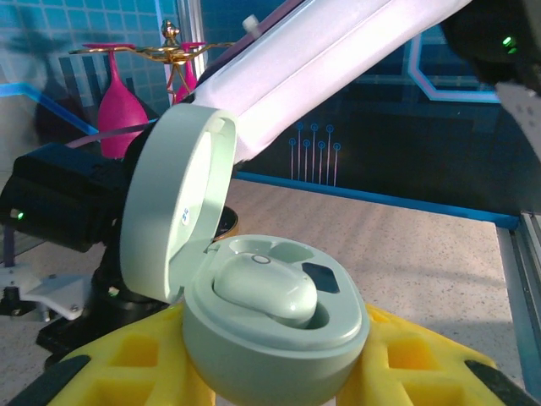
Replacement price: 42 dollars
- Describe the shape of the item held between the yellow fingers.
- rounded, with a hinged lid
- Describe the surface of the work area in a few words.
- pale speckled tabletop
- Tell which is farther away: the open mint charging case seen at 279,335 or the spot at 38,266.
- the spot at 38,266
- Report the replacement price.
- 42 dollars
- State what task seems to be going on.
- handling an earbud case
